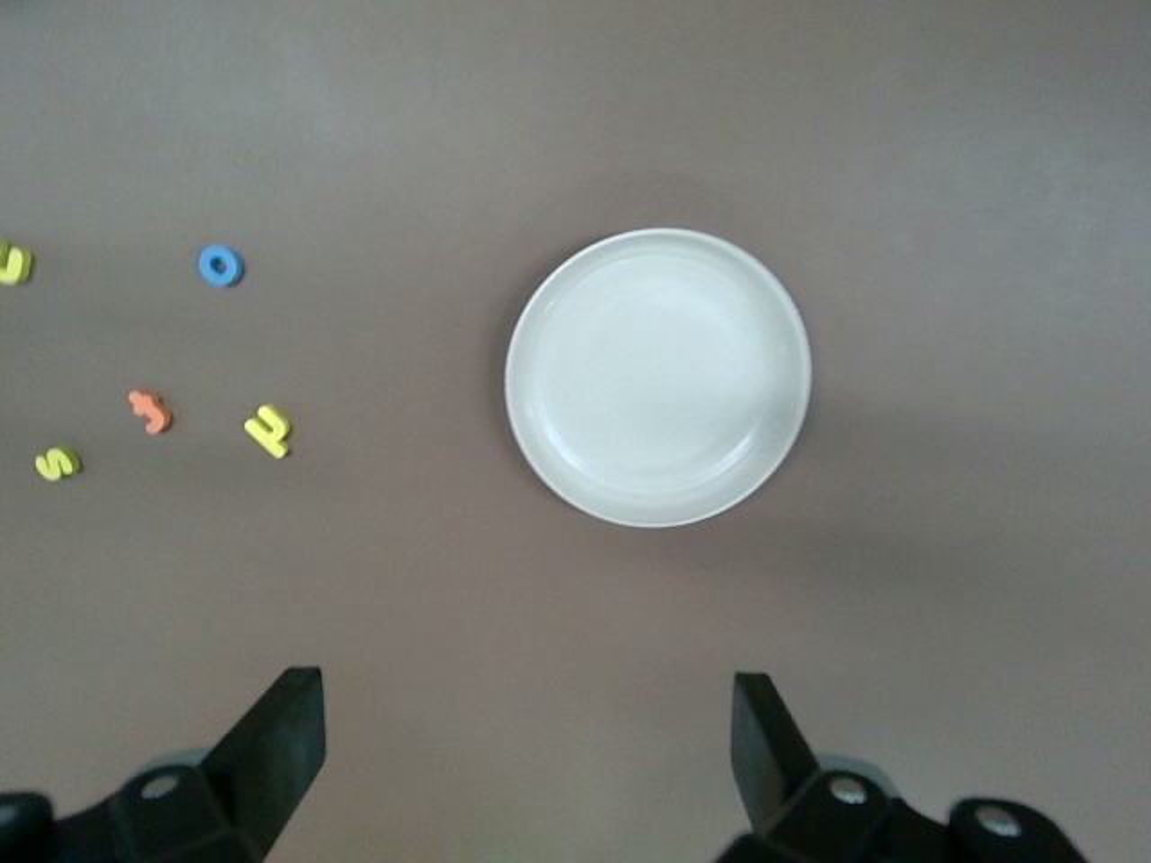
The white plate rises 2.2 centimeters from the table.
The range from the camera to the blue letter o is 46.2 centimeters.
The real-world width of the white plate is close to 19.8 centimeters.
